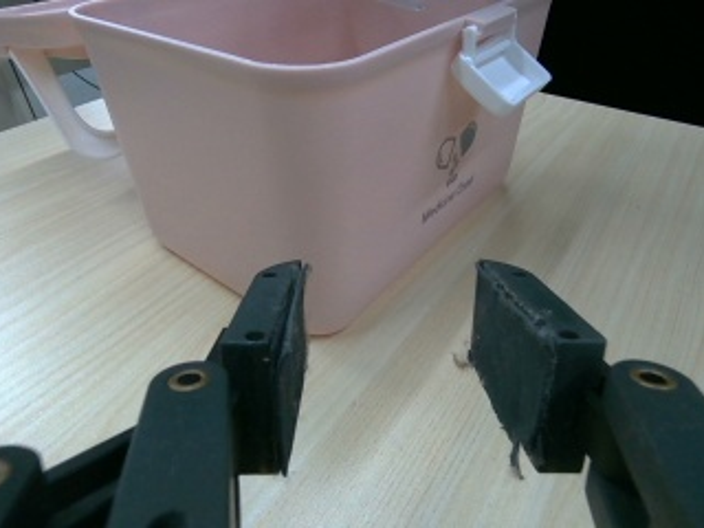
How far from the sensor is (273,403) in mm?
74

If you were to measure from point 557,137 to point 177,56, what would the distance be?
1.113ft

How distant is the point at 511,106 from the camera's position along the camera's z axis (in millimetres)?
194

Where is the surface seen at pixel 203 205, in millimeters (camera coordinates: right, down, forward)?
(-68, -27, 219)

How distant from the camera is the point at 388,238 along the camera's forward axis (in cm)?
22.2

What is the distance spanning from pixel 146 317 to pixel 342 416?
0.114 metres

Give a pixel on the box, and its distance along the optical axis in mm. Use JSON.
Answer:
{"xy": [326, 141], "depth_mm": 161}

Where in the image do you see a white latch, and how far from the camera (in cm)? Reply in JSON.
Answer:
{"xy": [502, 71], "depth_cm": 20.1}

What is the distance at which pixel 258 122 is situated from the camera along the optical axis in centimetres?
16.1

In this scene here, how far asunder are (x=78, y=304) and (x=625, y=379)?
0.256m

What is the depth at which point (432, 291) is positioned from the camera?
10.11 inches

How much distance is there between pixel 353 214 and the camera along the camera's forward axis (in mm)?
187

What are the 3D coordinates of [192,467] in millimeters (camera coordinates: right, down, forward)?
(-18, 23, 53)

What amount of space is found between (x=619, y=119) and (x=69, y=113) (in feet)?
1.457

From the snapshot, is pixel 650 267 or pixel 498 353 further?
pixel 650 267

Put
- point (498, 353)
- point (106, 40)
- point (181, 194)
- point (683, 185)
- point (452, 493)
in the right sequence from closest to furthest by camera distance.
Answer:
1. point (498, 353)
2. point (452, 493)
3. point (106, 40)
4. point (181, 194)
5. point (683, 185)

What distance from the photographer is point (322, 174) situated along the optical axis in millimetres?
169

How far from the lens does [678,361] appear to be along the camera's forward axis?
22.1 centimetres
